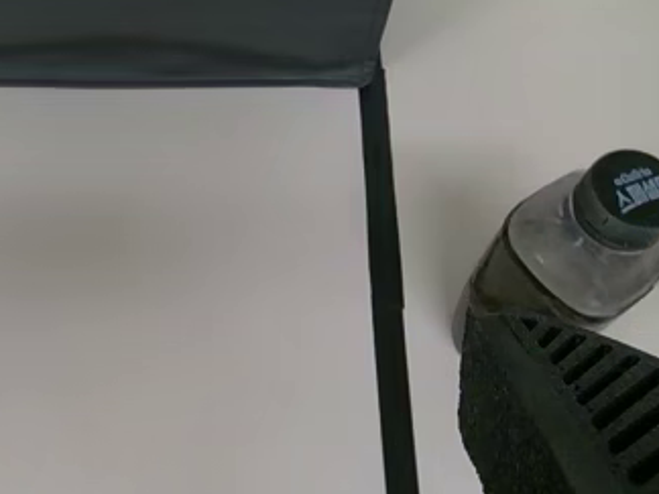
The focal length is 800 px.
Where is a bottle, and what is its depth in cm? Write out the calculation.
Position in the image: (578, 253)
Opposite edges: (527, 200), (607, 320)
Apparent size = sqrt((607 - 527)^2 + (320 - 200)^2) = 144 px
True size ≈ 6.3 cm
Distance from the camera = focal length * true size / apparent size = 800 * 6.3 / 144 = 35.0 cm
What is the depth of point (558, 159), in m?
0.527
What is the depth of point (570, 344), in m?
0.103
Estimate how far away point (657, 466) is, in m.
0.082
